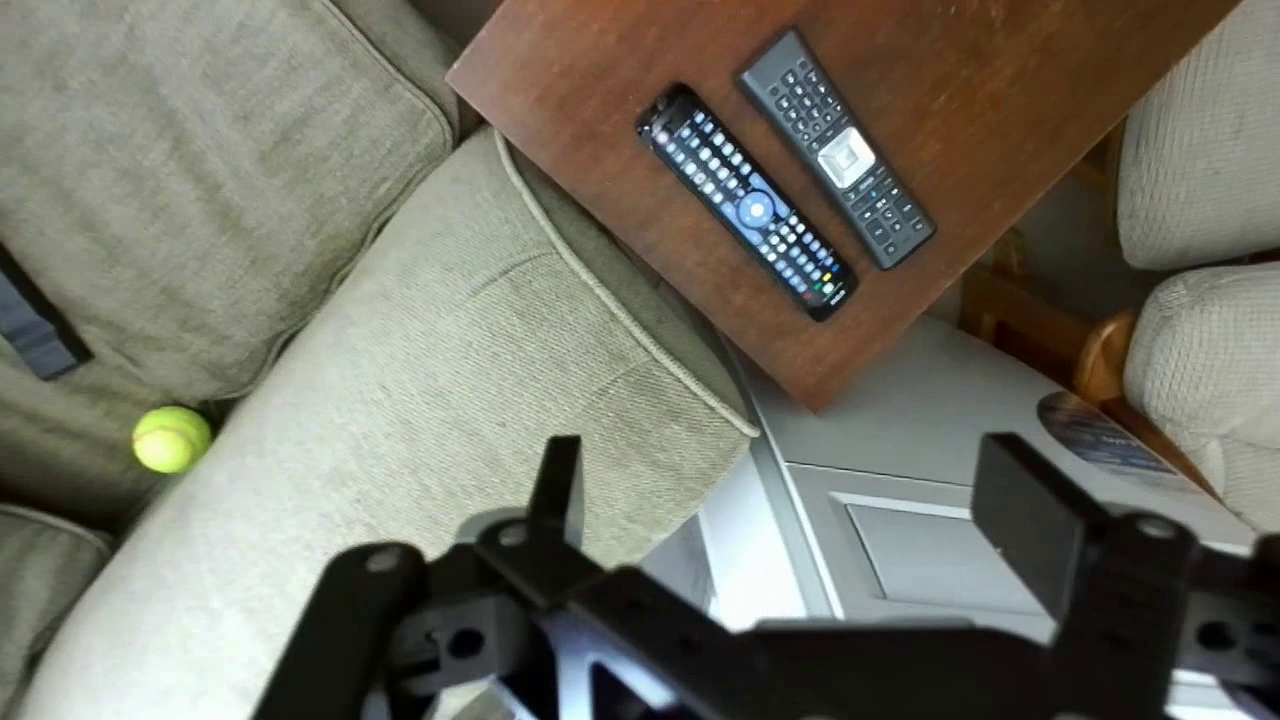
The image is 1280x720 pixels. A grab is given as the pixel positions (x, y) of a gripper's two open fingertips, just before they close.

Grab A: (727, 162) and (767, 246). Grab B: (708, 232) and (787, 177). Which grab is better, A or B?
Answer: B

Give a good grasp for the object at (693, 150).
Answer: [[718, 241], [785, 176]]

